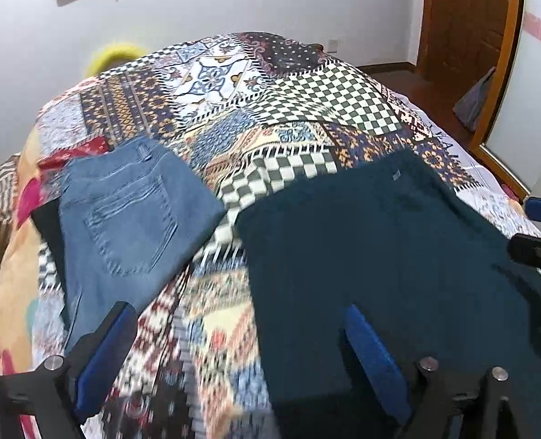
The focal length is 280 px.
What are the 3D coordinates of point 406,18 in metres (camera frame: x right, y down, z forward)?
(1.114, -1.565, 1.598)

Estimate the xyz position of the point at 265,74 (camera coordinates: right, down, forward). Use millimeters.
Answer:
(-4, -303, 535)

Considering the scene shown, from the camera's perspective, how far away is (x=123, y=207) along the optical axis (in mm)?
343

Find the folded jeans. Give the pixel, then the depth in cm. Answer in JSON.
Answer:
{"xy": [131, 227], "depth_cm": 32.0}

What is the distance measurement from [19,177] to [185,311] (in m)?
0.609

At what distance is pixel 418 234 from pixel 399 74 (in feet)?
7.535

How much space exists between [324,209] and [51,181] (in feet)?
1.583

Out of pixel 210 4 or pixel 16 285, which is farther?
pixel 210 4

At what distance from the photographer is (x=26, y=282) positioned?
29.5 cm

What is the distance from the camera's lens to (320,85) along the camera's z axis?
0.501 metres

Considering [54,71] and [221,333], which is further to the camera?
[54,71]

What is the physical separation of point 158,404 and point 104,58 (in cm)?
142.2

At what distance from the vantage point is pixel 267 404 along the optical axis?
149 mm

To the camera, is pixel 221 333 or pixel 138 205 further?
pixel 138 205

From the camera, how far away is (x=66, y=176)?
0.362 meters

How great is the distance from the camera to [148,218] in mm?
322

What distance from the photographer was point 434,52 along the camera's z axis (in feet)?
5.377

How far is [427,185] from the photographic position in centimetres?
20.1

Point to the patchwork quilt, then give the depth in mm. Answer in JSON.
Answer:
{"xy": [195, 346], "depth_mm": 196}
